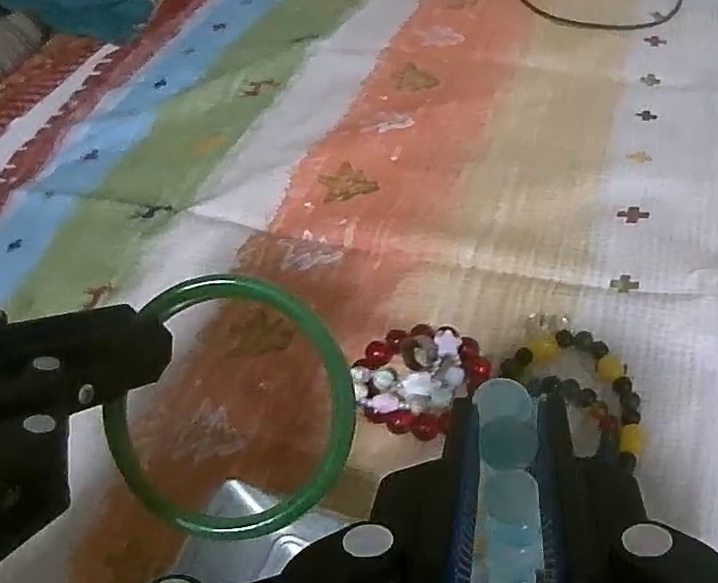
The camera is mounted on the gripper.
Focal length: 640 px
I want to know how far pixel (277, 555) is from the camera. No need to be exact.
11 inches
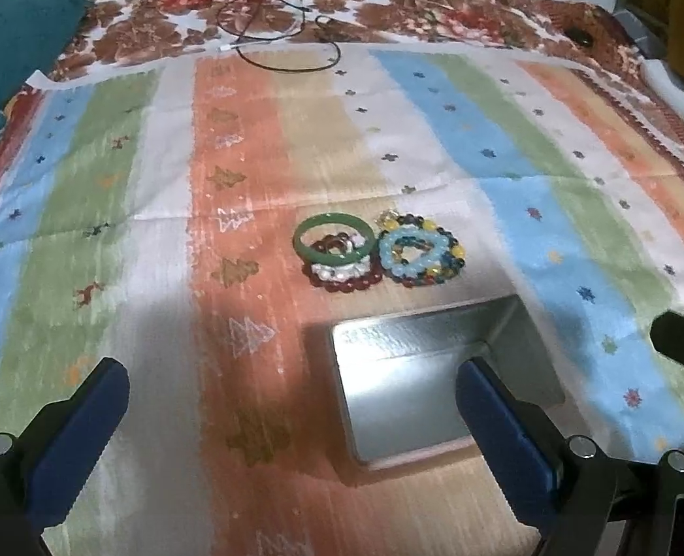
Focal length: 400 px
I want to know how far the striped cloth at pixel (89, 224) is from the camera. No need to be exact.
14 inches
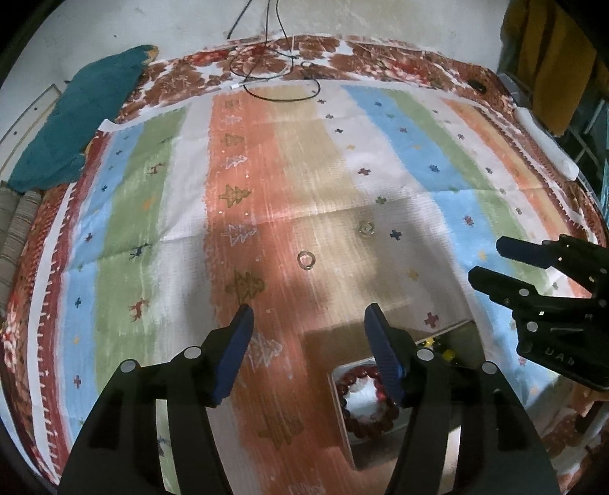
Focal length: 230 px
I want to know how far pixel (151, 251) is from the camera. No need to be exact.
10 inches
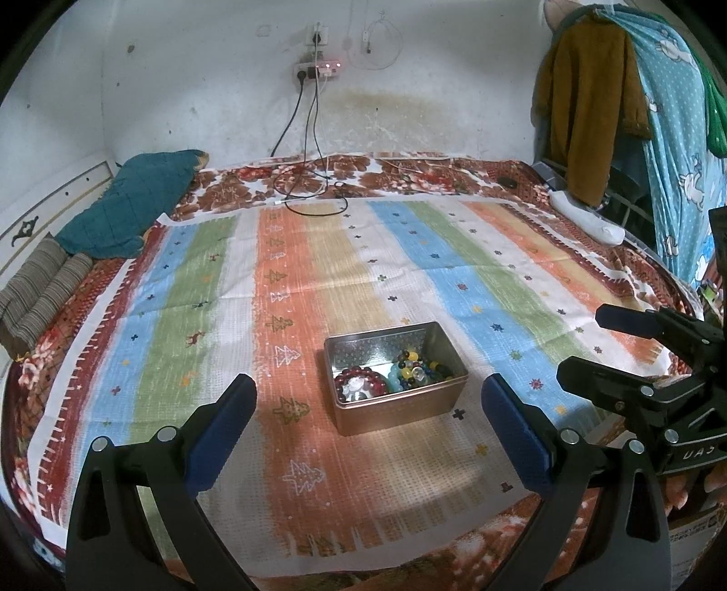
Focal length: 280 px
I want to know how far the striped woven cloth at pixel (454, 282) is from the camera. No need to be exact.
20 inches
